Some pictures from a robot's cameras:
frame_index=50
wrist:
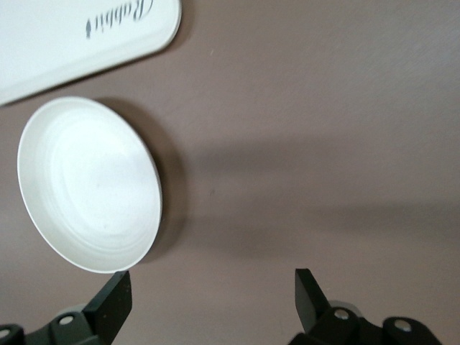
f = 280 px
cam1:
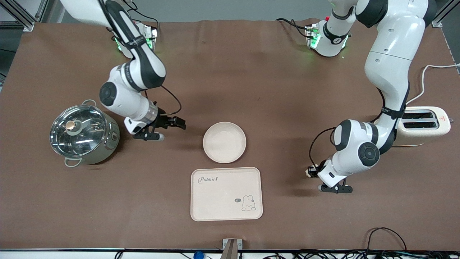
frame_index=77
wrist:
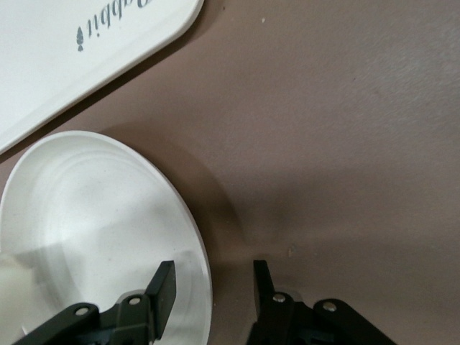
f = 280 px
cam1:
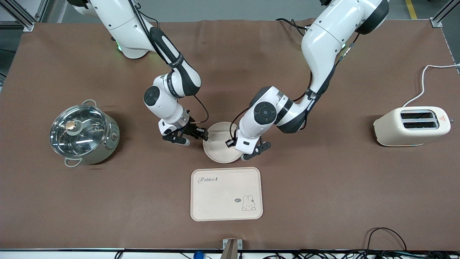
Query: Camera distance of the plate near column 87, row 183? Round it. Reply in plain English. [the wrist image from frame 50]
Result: 13 inches from the camera.
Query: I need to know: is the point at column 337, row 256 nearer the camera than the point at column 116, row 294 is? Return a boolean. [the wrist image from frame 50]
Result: False
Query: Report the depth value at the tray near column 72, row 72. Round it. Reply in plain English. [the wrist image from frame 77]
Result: Somewhere near 8 inches.
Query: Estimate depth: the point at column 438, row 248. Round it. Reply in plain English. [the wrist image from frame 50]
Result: 9 inches from the camera.
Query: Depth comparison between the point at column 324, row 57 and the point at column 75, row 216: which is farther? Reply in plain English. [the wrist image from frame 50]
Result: The point at column 75, row 216 is farther.
